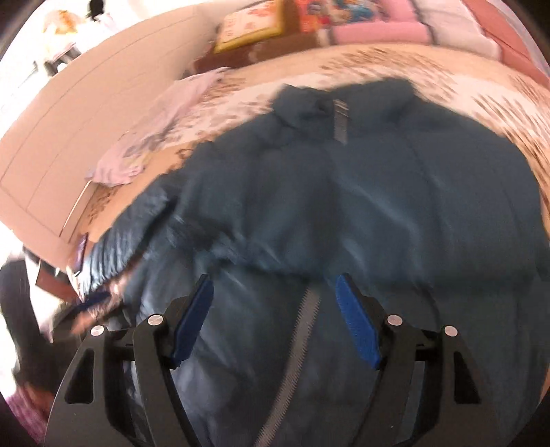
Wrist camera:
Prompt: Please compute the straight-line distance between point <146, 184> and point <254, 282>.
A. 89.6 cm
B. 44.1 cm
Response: B. 44.1 cm

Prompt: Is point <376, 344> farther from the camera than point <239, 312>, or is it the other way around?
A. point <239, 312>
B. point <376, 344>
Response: A. point <239, 312>

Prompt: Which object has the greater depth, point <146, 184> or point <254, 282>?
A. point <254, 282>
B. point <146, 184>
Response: B. point <146, 184>

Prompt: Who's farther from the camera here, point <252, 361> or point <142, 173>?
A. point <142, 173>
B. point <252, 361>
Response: A. point <142, 173>

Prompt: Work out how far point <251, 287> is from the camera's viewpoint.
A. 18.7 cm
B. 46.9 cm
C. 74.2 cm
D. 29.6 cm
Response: A. 18.7 cm

